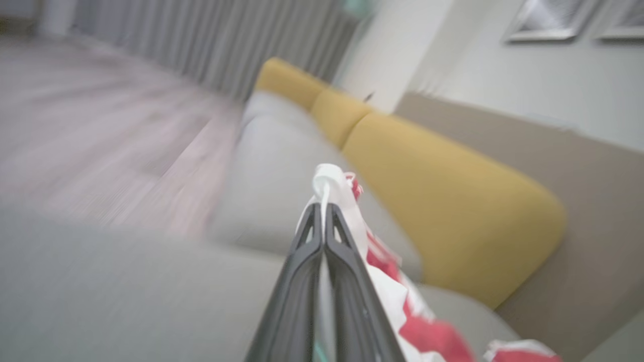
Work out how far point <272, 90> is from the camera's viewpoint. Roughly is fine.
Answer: 252 centimetres.
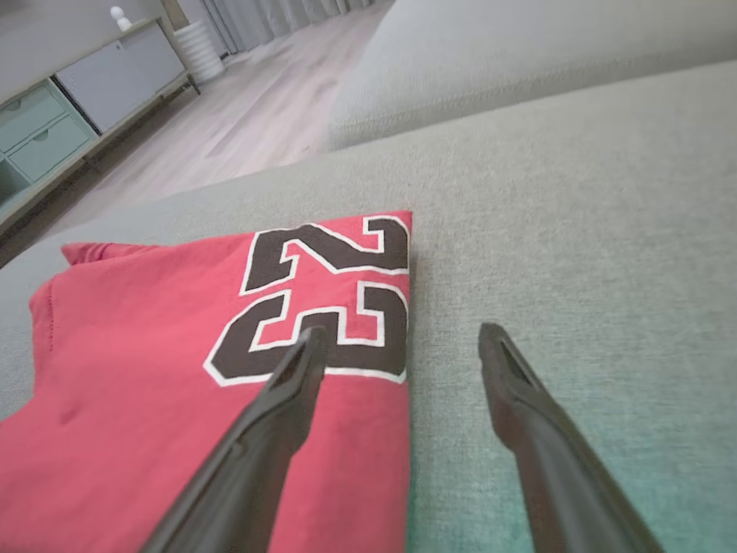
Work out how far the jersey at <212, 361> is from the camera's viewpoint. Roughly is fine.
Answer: 15 centimetres.
